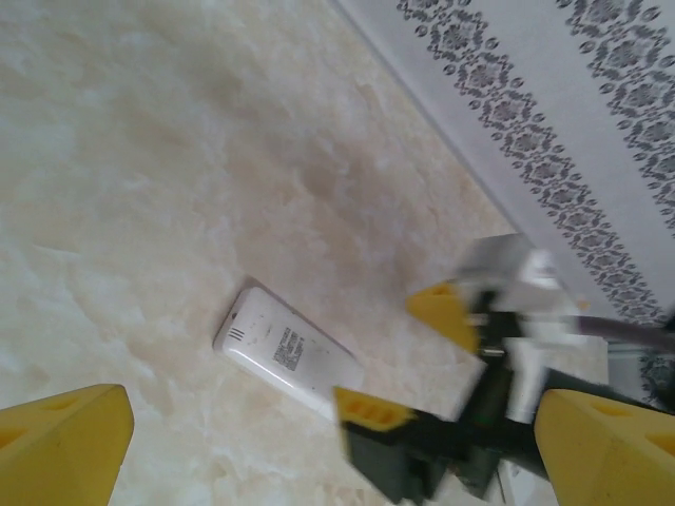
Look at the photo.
Operator: closer to camera: pixel (169, 209) or pixel (618, 256)?
Robot: pixel (169, 209)
Operator: Pixel (430, 401) — depth, in centimetres? Leave out the unit.
Robot: 42.1
Operator: At what distance from the camera does the remote control at (285, 353) appear, in centimetres? Leave out the unit.
Robot: 29.5
